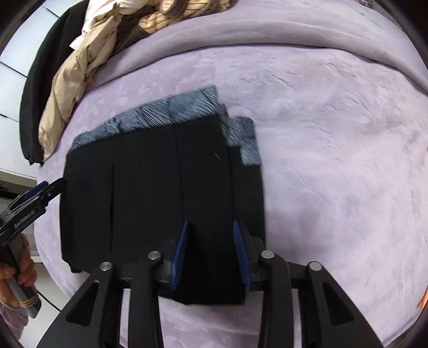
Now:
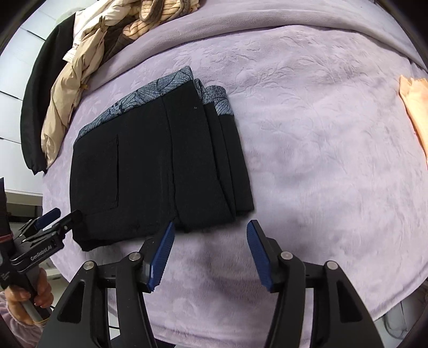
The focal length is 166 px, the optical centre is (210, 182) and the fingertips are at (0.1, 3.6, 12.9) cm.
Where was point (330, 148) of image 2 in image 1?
[357, 218]
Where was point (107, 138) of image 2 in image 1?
[101, 161]
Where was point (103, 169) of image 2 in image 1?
[95, 201]
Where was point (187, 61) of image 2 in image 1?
[209, 72]
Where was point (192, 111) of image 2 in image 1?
[212, 156]
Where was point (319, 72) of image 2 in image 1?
[363, 118]
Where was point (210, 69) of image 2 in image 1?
[238, 89]
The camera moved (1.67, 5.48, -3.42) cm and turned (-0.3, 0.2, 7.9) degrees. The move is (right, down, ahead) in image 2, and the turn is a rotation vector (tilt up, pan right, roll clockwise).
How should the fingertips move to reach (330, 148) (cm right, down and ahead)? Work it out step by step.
In image 1: (357, 218)
Lens distortion: too large to triangulate
Estimated depth ≈ 15.4 cm
Right of the camera ≈ 14.1 cm
Down from the camera ≈ -3.9 cm
Offset = (right, down, depth) − fingertips = (14.1, -3.9, 15.4) − (0.1, 3.6, 12.9) = (14.0, -7.5, 2.5) cm
Would closing now pinch that exact spot? no
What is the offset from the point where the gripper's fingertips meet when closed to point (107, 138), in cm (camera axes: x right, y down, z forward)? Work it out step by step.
In image 1: (101, 161)
Lens distortion: too large to triangulate
Estimated depth ≈ 19.4 cm
Right of the camera ≈ -14.6 cm
Down from the camera ≈ -6.2 cm
Offset = (right, down, depth) − fingertips = (-14.6, -6.2, 19.4) − (0.1, 3.6, 12.9) = (-14.7, -9.8, 6.5) cm
Would closing now pinch that exact spot? no
